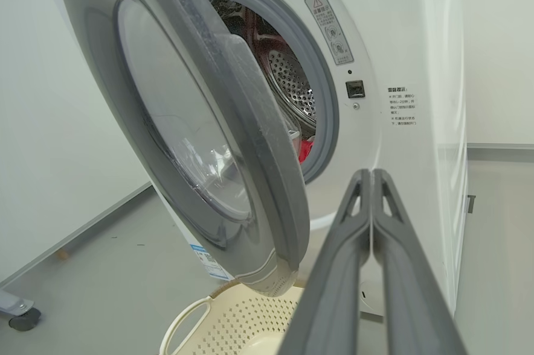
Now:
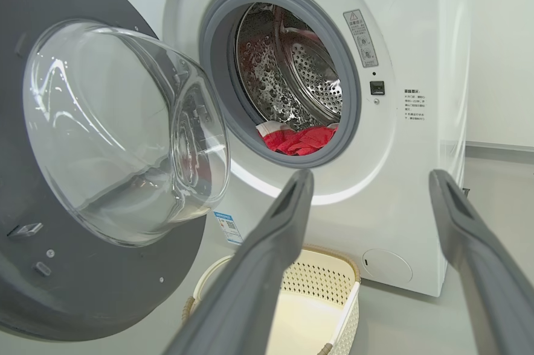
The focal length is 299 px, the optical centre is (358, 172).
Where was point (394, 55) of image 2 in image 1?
[371, 45]
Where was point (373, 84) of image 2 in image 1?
[349, 84]
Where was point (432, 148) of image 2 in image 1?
[428, 154]
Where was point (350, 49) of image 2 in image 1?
[318, 44]
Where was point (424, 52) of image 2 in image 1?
[408, 39]
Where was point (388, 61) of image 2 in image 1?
[364, 56]
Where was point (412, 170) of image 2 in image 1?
[408, 181]
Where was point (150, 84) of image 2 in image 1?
moved
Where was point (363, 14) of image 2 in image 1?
out of view
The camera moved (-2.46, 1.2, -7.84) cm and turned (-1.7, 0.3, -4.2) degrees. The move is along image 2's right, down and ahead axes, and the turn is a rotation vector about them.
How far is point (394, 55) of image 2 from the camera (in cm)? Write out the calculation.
Same point in image 1: (371, 45)
Lens distortion: small
With the camera's turn undone = (371, 45) rotated by (1.7, -0.3, 4.2) degrees = (379, 36)
Parallax in y = 36 − 55 = -19 px
Pixels from centre = 36 − 172 = -136 px
Depth = (focal length × move down − pixels from centre × move ahead) ÷ parallax = (299 × 1.2 − (-136) × (-7.84)) ÷ (-19) = (358.8 − 1066.24) ÷ (-19) = -707.44 ÷ (-19) = 37.2 cm
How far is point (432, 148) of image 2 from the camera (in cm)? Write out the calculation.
Same point in image 1: (428, 154)
Lens distortion: small
With the camera's turn undone = (428, 154) rotated by (1.7, -0.3, 4.2) degrees = (428, 150)
Parallax in x = 428 − 432 = -4 px, too small to triangulate
Depth by eye ≈ 43.0 cm
